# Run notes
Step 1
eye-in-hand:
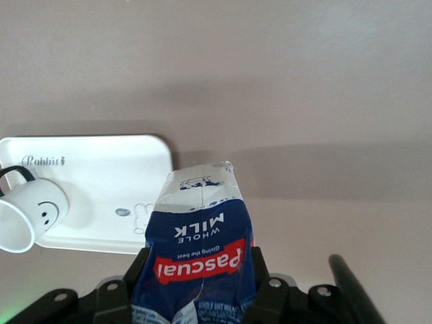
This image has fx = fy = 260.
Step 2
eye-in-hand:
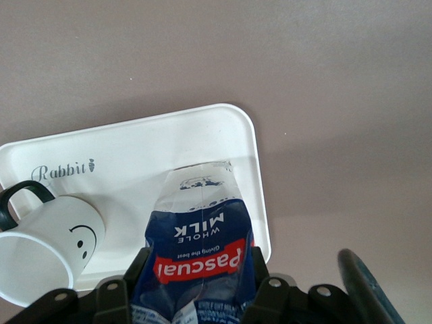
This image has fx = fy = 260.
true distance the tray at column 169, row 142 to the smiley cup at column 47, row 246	16cm
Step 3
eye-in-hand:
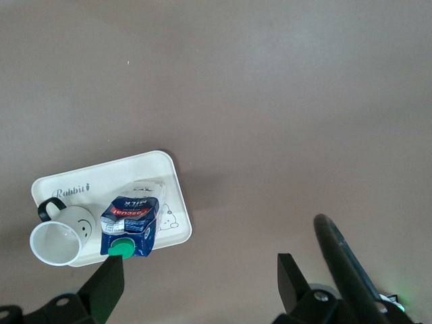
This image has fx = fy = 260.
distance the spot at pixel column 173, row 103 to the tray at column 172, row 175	15cm
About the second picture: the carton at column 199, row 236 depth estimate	15cm
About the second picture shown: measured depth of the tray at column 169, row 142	29cm
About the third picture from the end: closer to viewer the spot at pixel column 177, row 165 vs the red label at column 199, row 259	the red label at column 199, row 259
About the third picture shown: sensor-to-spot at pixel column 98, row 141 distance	53cm
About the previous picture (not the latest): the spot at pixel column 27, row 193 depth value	32cm
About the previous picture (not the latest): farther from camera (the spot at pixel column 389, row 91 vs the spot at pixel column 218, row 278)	the spot at pixel column 389, row 91
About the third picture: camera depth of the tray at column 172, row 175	56cm
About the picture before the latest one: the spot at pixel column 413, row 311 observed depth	37cm
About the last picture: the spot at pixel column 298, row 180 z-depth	58cm
